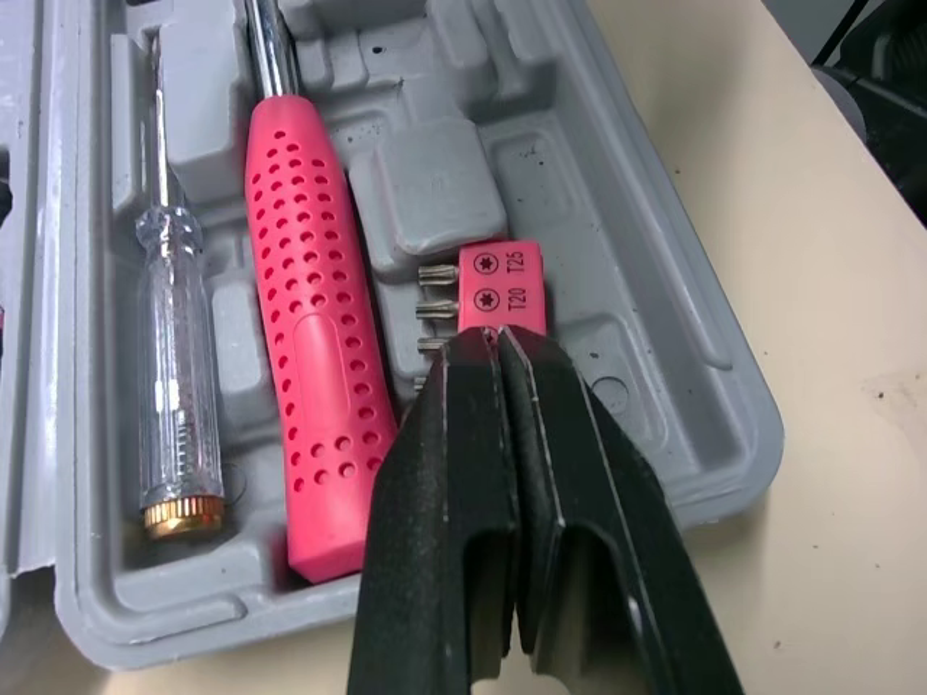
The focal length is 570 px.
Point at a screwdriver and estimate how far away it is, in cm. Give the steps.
Pixel: (316, 312)
Edge pixels: (259, 294), (366, 281)
Size in pixels = sqrt((366 - 259)^2 + (294 - 281)^2) = 108 px
Actual size ≈ 2.1 cm
Distance from the camera = focal length * actual size / size in pixels = 570 * 2.1 / 108 = 11.1 cm
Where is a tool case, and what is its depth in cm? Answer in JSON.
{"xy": [519, 100], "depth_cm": 13.7}
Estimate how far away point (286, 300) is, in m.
0.111
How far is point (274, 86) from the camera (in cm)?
13.7
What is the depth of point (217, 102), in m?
0.132
